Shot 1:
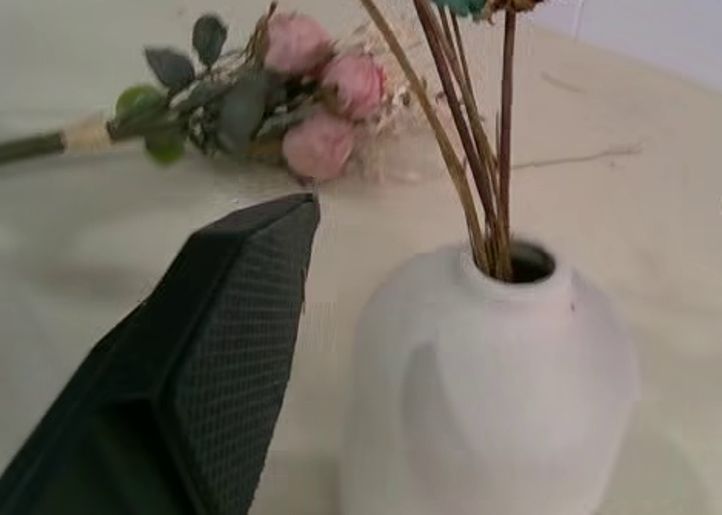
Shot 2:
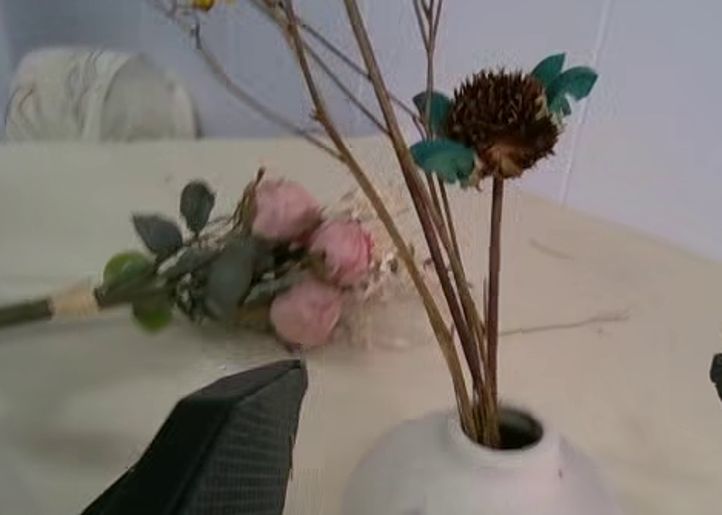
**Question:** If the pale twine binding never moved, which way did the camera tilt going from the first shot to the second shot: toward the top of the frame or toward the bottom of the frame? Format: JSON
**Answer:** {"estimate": "toward the top of the frame"}

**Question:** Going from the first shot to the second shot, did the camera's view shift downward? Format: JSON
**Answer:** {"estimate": "no"}

